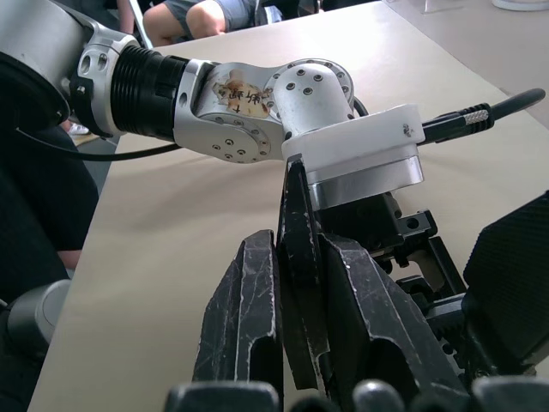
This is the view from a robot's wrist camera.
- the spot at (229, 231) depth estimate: 25.1 cm
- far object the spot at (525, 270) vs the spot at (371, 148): the spot at (371, 148)
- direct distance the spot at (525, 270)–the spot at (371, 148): 6.0 cm
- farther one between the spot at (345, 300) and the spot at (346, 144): the spot at (346, 144)
